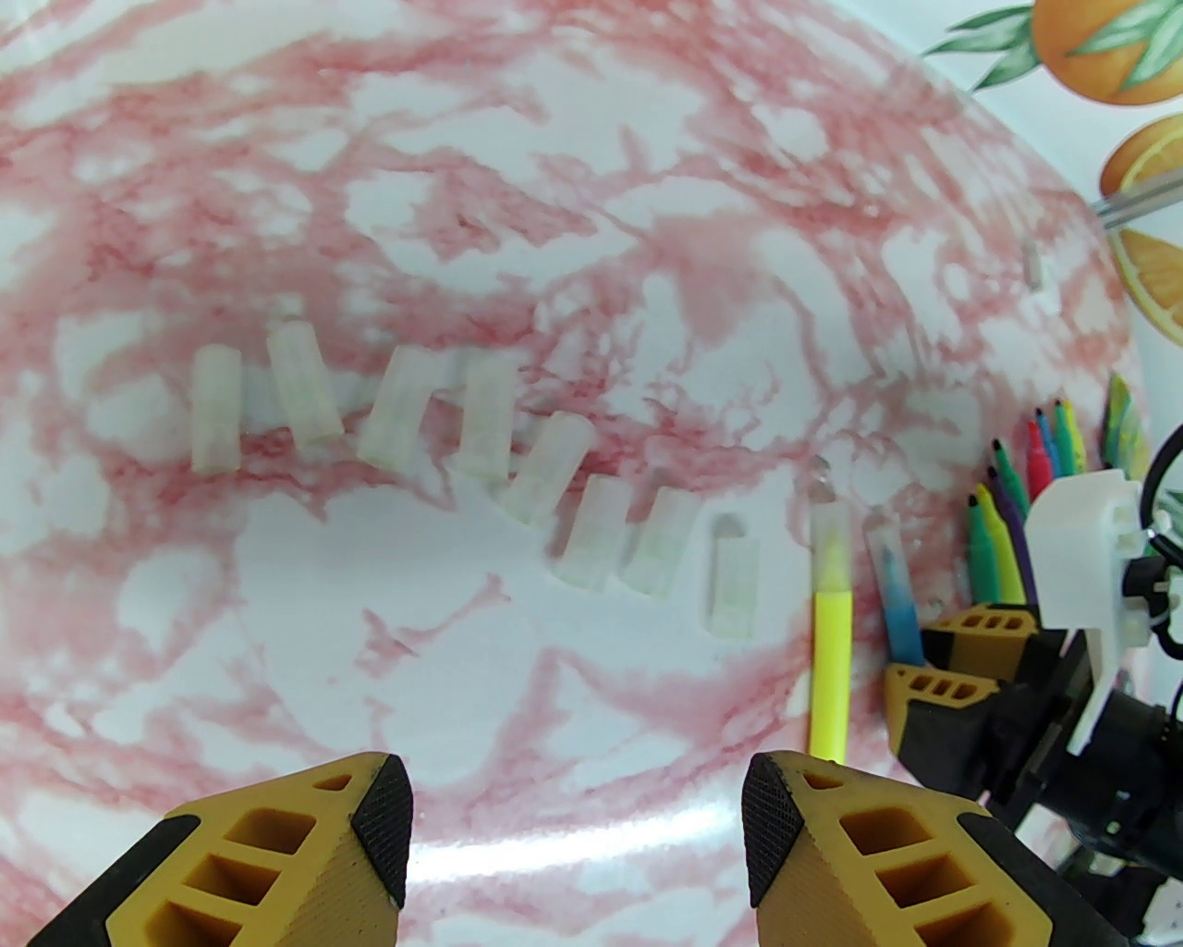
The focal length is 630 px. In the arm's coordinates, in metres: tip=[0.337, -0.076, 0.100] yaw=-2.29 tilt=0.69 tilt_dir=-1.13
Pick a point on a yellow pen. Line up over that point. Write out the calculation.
Yellow pen: at (1000, 540)
Going straight down, the gripper lands at: (440, 673)
Error right in the image ≈ 0.286 m
Error up in the image ≈ 0.036 m
Image right, in the arm's axes = (cos(yaw), sin(yaw)) = (cos(-2.29), sin(-2.29)) = (-0.659, -0.752)
Image up, in the arm's axes = (-sin(yaw), cos(yaw)) = (0.752, -0.659)
Move = error right × image right + error up × image up = 0.286 × (-0.659, -0.752) + 0.036 × (0.752, -0.659) = (-0.161, -0.239) m
Target = tip + move = (0.337, -0.076) + (-0.161, -0.239) = (0.176, -0.315) m
Length of the move = √((-0.161)² + (-0.239)²) = 0.288 m
Lined up to begin with (within 0.02 m)? 0.288 ≥ 0.02, so no
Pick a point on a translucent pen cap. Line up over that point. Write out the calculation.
Translucent pen cap: at (565, 442)
Going straight down, the gripper lands at: (440, 673)
Error right in the image ≈ 0.040 m
Error up in the image ≈ 0.072 m
Image right, in the arm's axes = (cos(yaw), sin(yaw)) = (cos(-2.29), sin(-2.29)) = (-0.659, -0.752)
Image up, in the arm's axes = (-sin(yaw), cos(yaw)) = (0.752, -0.659)
Move = error right × image right + error up × image up = 0.040 × (-0.659, -0.752) + 0.072 × (0.752, -0.659) = (0.028, -0.078) m
Target = tip + move = (0.337, -0.076) + (0.028, -0.078) = (0.365, -0.154) m
Length of the move = √(0.028² + (-0.078)²) = 0.083 m
Lined up to begin with (within 0.02 m)? 0.083 ≥ 0.02, so no
